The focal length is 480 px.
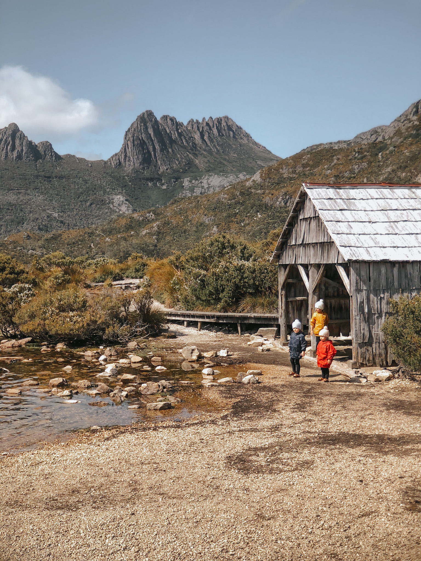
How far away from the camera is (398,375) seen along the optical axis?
35.0 feet

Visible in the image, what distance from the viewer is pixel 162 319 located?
20031 millimetres

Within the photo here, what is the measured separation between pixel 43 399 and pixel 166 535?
21.2 ft

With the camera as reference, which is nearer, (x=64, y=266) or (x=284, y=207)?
(x=64, y=266)

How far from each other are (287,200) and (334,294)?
53400mm

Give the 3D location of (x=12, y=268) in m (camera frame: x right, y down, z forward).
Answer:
(-11.35, -0.71, 27.62)

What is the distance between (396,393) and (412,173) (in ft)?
170

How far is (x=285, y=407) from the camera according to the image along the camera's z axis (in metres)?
8.92

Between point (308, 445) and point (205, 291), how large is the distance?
15.1 meters

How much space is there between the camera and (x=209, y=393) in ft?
34.1

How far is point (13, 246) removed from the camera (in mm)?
66812

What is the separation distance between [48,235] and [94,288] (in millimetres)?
55178

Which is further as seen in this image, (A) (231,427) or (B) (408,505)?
(A) (231,427)

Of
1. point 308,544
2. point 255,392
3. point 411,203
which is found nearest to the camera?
point 308,544

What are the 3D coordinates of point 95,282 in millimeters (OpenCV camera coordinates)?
(-8221, 128, 34594)

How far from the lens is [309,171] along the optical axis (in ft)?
247

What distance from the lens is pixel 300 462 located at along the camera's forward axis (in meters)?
6.16

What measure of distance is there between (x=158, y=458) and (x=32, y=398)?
15.5 ft

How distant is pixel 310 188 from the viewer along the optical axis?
44.4ft

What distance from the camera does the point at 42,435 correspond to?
26.1 ft

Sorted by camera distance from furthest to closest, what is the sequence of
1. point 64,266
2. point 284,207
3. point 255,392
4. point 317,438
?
point 284,207 > point 64,266 > point 255,392 > point 317,438

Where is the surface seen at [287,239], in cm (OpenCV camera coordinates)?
(244, -131, 1537)
